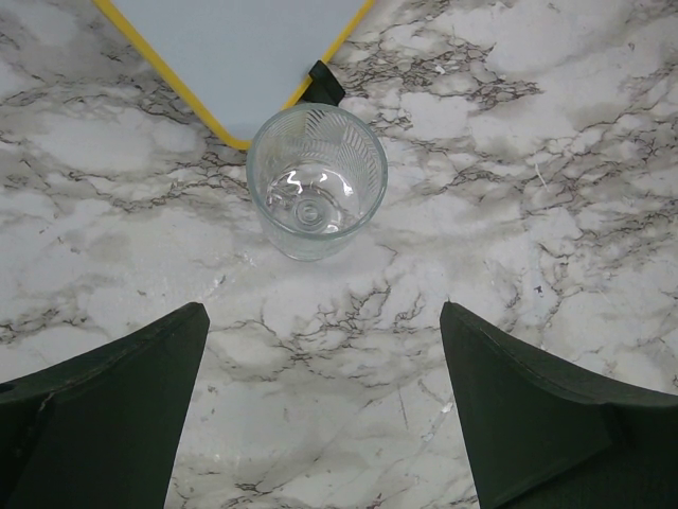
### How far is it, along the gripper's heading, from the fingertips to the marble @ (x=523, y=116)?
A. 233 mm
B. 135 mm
A.

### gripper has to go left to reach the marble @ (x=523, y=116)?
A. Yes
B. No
B.

